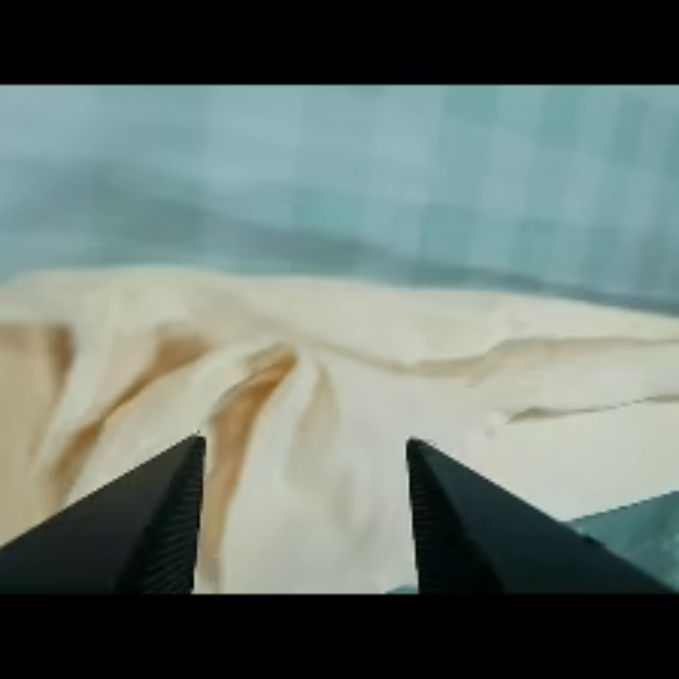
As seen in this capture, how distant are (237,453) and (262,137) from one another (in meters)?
0.126

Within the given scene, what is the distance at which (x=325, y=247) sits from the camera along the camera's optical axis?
0.301 metres

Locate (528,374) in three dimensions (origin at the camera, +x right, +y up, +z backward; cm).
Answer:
(12.9, -1.4, -44.0)

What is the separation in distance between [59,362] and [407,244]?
167 mm

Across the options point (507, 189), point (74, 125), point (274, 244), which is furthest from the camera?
point (507, 189)

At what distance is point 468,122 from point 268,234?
12.5 centimetres

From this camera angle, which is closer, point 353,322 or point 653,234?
point 353,322

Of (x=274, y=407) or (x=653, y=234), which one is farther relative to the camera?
(x=653, y=234)

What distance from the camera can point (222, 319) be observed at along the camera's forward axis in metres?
0.278

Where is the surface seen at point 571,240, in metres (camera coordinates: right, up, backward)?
(0.151, 0.066, -0.432)

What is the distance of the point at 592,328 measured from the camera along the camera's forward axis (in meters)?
0.481

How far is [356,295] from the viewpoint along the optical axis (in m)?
0.320

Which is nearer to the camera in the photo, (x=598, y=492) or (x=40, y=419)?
(x=40, y=419)

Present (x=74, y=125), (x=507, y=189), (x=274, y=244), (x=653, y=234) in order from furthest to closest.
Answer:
(x=653, y=234) → (x=507, y=189) → (x=274, y=244) → (x=74, y=125)

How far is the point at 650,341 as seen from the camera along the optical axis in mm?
549

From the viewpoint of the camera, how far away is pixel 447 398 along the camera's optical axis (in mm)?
390

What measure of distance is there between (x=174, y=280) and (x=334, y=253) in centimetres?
7.6

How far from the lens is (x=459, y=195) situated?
350 millimetres

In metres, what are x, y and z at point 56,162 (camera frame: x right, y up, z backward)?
(-0.078, 0.057, -0.218)

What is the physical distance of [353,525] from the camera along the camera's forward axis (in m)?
0.368

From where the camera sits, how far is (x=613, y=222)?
18.17 inches

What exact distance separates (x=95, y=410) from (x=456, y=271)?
0.194 m

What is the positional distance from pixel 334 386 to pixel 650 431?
14.56 inches
